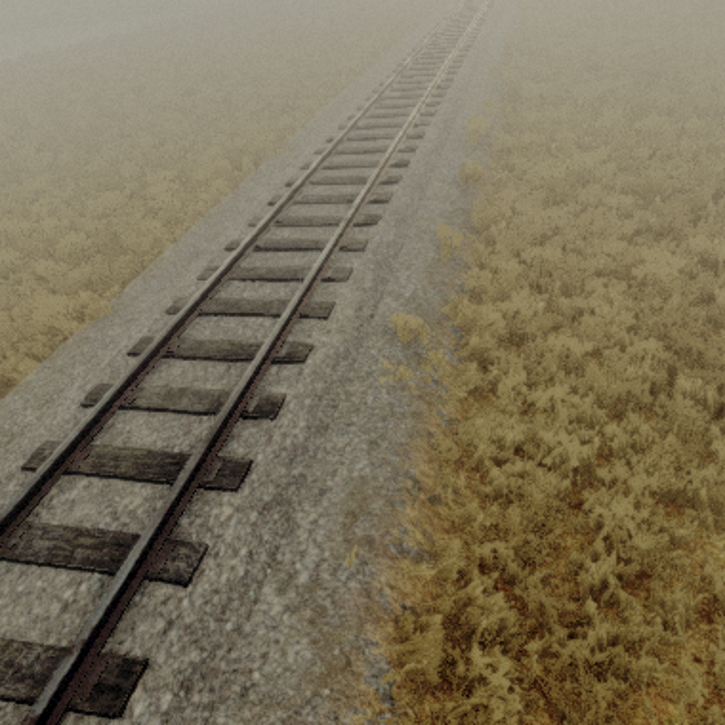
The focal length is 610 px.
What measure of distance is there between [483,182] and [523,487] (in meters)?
8.84

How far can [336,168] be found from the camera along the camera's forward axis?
13986mm

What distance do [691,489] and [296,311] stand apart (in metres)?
5.30

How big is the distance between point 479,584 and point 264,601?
1.84m

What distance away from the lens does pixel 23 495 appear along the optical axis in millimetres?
5897

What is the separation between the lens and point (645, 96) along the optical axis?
16764mm

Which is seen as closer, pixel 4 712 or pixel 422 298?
pixel 4 712

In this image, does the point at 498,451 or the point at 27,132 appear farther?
the point at 27,132

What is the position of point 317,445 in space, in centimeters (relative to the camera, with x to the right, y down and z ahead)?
(-48, 90, 658)

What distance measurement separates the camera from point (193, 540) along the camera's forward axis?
5421 mm

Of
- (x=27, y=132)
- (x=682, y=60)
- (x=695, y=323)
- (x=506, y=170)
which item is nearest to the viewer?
(x=695, y=323)

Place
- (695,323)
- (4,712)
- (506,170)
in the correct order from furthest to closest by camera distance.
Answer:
1. (506,170)
2. (695,323)
3. (4,712)

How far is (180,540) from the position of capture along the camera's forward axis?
214 inches

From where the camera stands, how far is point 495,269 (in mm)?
10041

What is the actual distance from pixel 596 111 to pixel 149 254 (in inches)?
511

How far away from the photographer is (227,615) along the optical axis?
4900 millimetres

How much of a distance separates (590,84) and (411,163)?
9.11 meters

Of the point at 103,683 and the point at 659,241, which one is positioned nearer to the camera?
the point at 103,683

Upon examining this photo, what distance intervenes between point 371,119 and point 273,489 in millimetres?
14018

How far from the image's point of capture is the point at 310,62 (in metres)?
27.6

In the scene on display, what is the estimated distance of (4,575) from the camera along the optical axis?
5403 millimetres

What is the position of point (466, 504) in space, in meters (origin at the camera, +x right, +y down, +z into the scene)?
(1.09, 1.49, 6.31)
